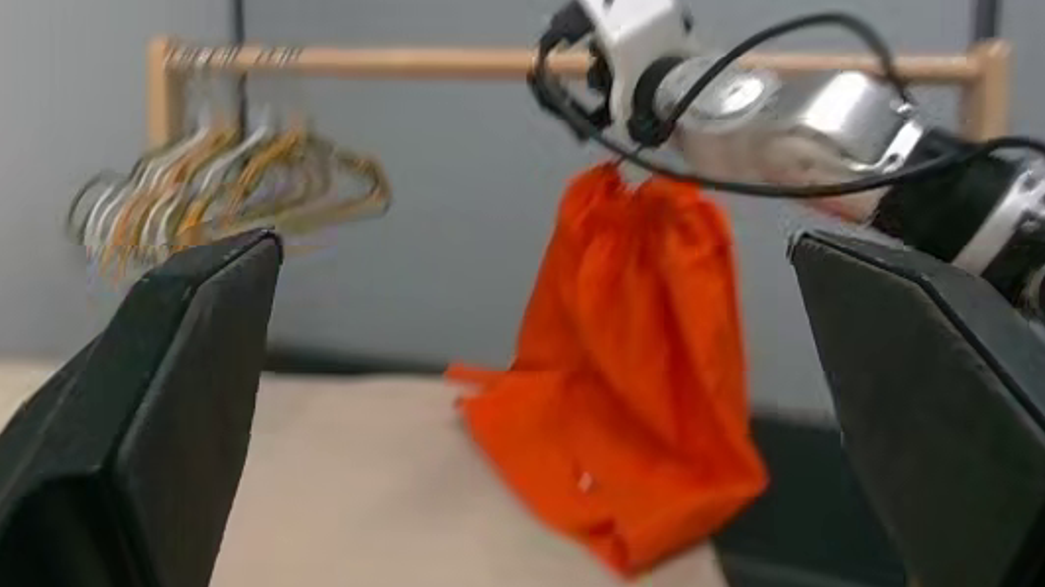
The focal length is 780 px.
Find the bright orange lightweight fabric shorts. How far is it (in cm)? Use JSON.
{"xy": [633, 360], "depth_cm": 57.2}
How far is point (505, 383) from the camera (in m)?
0.672
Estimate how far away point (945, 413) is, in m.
0.073
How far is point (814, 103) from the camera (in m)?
0.374
